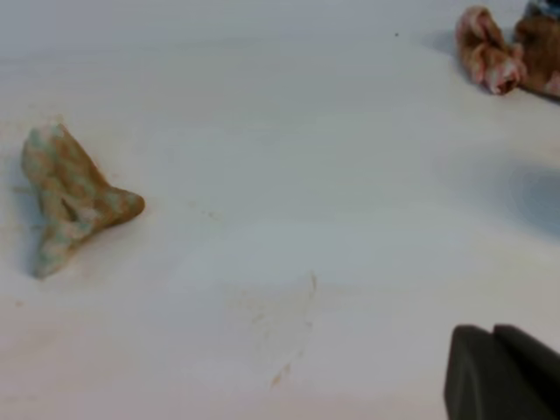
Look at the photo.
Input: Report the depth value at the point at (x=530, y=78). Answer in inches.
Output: About 18.6 in from the camera.
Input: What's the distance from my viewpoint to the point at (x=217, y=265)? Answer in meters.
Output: The point at (x=217, y=265) sits about 0.325 m away.
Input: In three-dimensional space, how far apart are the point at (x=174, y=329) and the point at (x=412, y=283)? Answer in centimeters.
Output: The distance is about 14.0 cm.
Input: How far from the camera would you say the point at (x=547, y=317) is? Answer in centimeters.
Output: Roughly 29.8 cm from the viewpoint.
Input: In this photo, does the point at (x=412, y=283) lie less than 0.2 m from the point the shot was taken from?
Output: No.
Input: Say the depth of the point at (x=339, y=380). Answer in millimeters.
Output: The point at (x=339, y=380) sits about 269 mm away.
